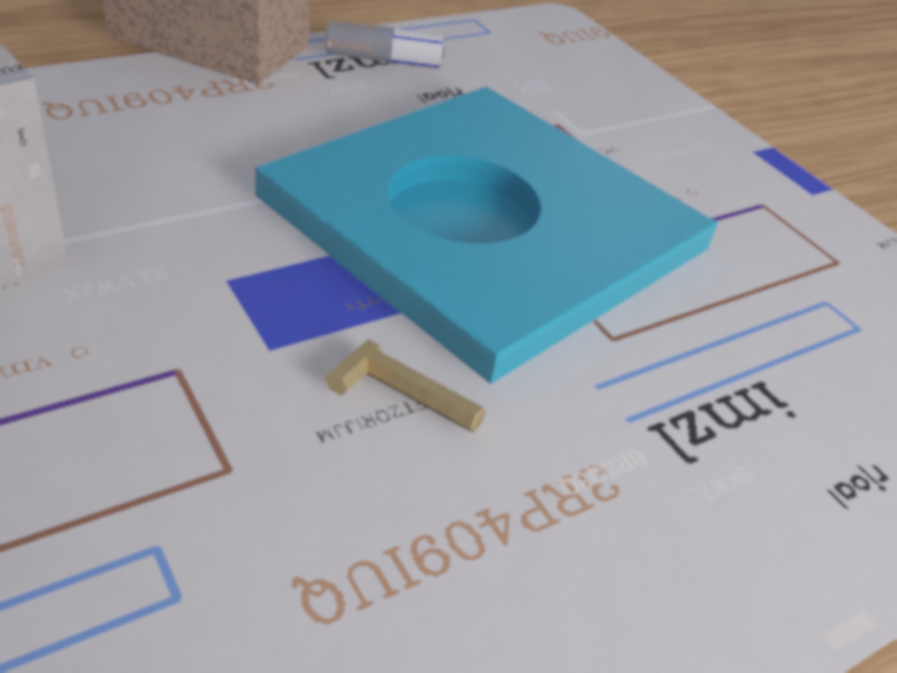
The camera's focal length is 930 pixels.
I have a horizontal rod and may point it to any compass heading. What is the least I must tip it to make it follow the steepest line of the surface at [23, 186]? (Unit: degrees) about 90 deg
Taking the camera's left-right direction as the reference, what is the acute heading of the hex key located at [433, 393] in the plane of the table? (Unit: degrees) about 32 deg
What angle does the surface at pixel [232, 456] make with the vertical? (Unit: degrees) about 90 deg
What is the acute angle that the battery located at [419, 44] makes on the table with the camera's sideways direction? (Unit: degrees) about 1 deg
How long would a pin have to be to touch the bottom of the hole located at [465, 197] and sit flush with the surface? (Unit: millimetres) about 10 mm
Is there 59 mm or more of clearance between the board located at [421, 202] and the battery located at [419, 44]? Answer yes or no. no
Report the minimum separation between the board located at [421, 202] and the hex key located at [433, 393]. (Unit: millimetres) about 13 mm
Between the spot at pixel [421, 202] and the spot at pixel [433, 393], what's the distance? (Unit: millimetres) about 99 mm
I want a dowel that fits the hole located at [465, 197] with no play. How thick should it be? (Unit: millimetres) about 53 mm
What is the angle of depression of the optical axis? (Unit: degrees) about 42 deg
